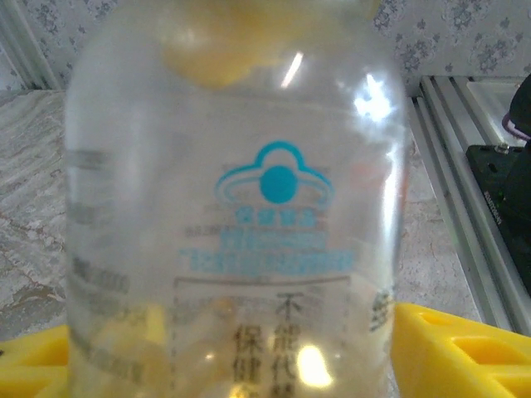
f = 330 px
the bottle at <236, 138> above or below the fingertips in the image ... above
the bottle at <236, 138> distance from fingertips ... 6 centimeters
